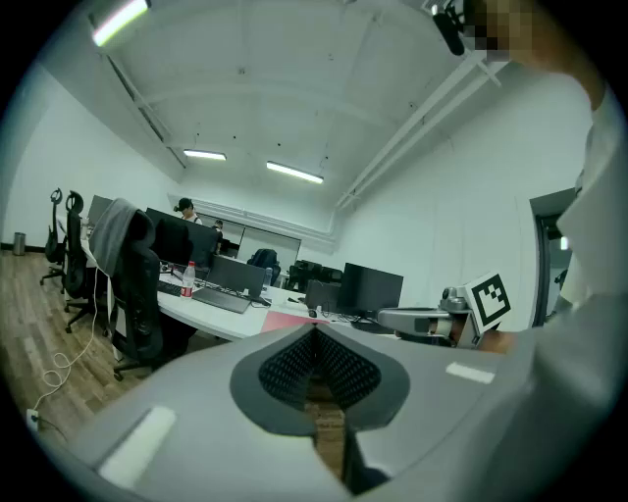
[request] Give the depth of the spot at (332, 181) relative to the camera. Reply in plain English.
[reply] That's 142.2 in.
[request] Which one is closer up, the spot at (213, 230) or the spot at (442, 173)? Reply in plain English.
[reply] That would be the spot at (213, 230).
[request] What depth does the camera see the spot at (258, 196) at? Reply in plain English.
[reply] About 153.7 in.
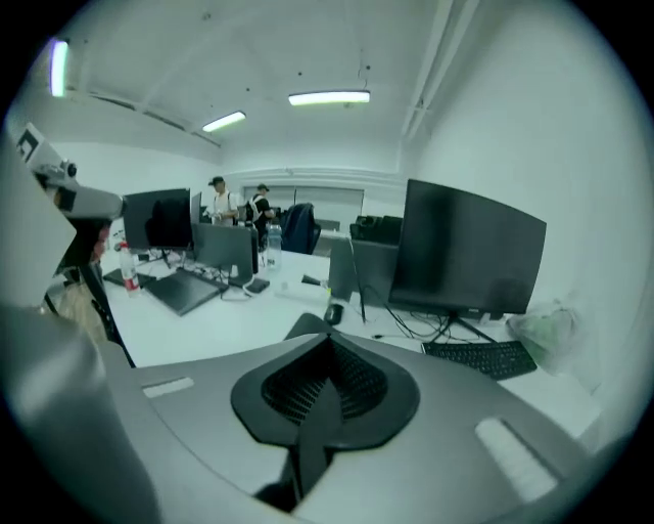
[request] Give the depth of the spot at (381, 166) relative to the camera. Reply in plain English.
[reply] That's 107.6 in.
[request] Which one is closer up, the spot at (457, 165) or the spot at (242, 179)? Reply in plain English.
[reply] That would be the spot at (457, 165).
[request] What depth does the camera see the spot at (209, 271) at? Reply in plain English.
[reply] About 27.8 in.
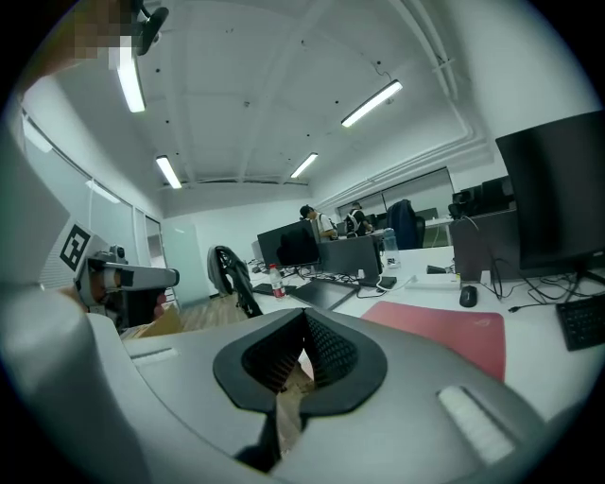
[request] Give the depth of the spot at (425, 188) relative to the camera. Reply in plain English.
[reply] That's 100.0 in.
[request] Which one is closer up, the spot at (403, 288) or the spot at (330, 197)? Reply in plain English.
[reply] That would be the spot at (403, 288).
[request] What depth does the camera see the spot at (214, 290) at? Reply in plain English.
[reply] About 131.2 in.
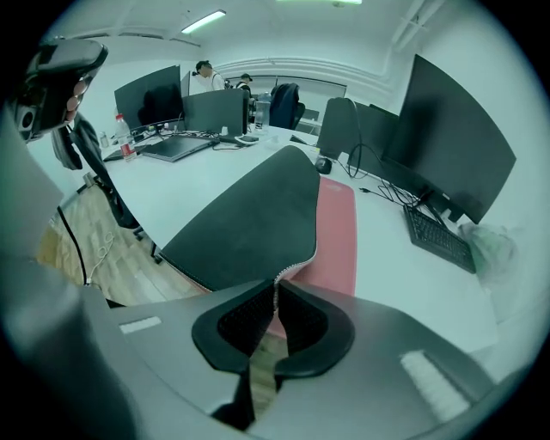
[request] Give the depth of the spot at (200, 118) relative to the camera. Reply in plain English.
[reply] That's 23.3 in.
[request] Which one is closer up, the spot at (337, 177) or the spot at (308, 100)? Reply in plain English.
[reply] That would be the spot at (337, 177).
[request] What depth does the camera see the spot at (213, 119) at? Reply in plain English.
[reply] About 22.6 in.
